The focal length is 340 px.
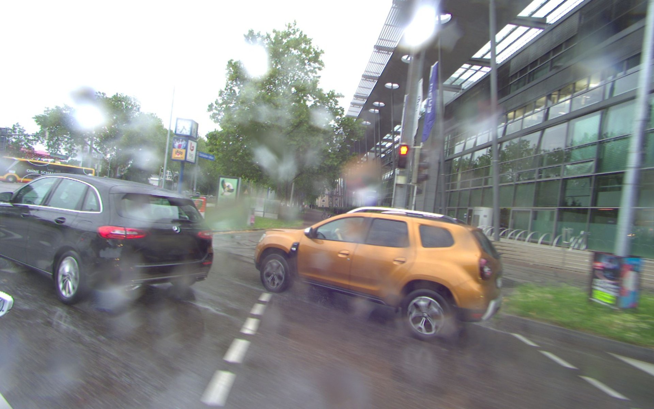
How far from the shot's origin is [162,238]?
4.01m

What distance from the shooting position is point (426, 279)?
4.47 m

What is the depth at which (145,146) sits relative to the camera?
57.4 meters

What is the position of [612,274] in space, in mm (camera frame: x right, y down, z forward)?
(4980, 1032, 5883)

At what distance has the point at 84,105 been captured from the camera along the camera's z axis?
56.1 m

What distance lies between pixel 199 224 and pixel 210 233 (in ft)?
0.62

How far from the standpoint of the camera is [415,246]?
4.68m

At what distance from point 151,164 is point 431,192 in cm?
6184

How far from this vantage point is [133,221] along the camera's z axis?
13.0ft

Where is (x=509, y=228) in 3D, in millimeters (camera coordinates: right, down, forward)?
(15130, 1176, 28091)

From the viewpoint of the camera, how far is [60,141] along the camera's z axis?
179 feet

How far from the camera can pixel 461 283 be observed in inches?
168

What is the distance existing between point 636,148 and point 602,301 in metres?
2.67

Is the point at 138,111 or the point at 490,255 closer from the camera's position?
the point at 490,255

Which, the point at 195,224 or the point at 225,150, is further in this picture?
the point at 225,150

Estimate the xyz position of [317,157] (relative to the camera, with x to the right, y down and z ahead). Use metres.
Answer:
(-0.99, -4.85, 30.22)

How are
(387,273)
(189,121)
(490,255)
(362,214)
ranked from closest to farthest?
(490,255) < (387,273) < (189,121) < (362,214)

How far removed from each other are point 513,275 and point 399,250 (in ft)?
4.83

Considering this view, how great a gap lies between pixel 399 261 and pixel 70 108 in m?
65.7

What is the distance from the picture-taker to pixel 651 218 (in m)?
36.6

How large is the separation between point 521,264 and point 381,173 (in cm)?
3667

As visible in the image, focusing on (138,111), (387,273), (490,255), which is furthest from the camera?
(138,111)

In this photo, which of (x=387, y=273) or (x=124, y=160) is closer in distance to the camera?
(x=387, y=273)
